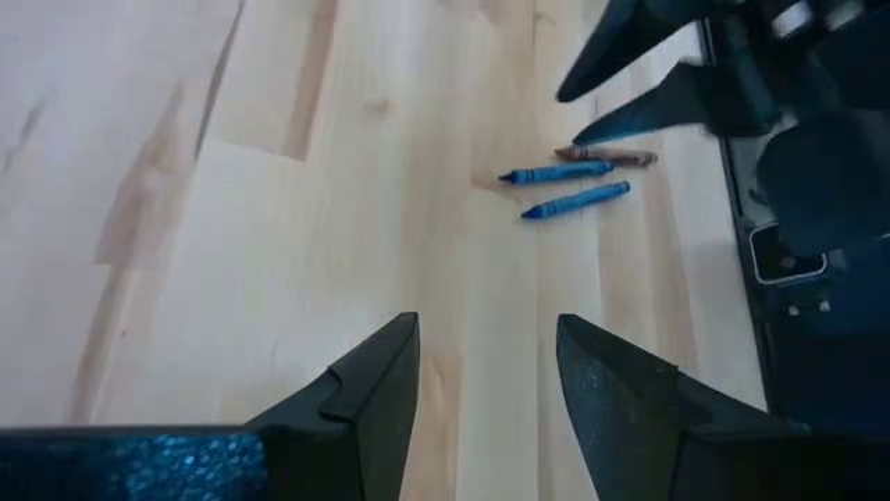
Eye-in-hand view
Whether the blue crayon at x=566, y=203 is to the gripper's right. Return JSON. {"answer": true}
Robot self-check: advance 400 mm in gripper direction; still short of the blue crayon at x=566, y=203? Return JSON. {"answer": false}
